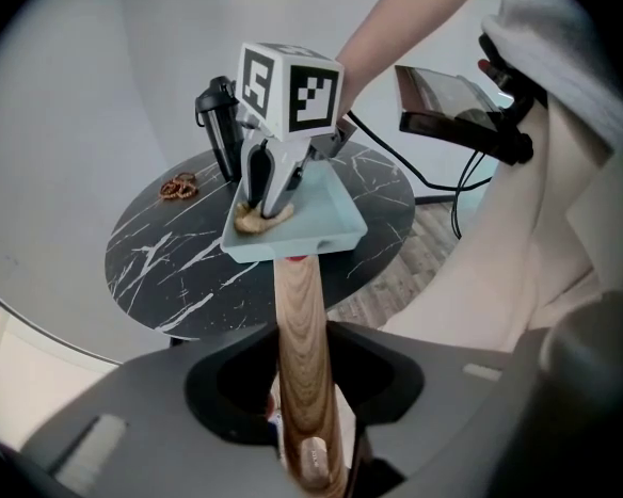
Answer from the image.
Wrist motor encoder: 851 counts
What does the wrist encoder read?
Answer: 851 counts
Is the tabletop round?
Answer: Yes, the tabletop is round.
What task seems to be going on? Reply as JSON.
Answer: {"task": "using two hand-held grippers, one holding a wooden-handled object and the other handling a tan item in a pale blue tray"}
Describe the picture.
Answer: A gripper holds a wooden-handled object in front of a dark, white-veined table, while a person's arm guides another gripper with a marker cube over a pale blue tray.
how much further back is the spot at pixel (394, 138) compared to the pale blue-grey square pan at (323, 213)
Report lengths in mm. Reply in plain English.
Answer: Close to 645 mm.
